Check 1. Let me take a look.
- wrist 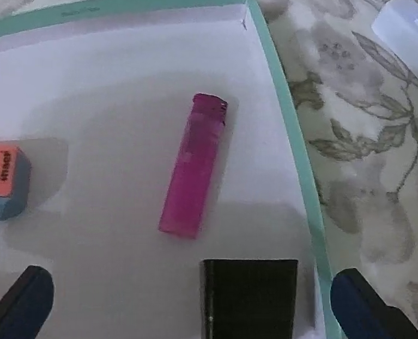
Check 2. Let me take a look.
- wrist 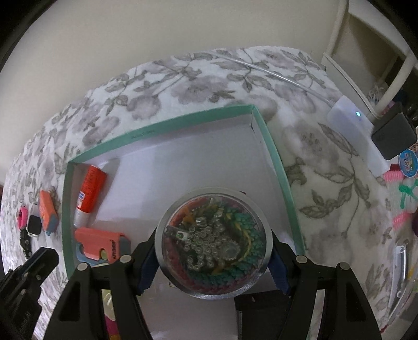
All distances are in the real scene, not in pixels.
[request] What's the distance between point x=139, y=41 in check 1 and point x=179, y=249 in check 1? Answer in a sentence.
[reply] My estimate is 0.137 metres.
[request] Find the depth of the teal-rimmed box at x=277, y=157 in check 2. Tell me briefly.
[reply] 0.121 metres, roughly.
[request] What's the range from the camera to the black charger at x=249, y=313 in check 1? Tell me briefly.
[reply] Roughly 0.132 metres from the viewpoint.
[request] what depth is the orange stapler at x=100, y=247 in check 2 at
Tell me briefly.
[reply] Estimated at 0.116 metres.
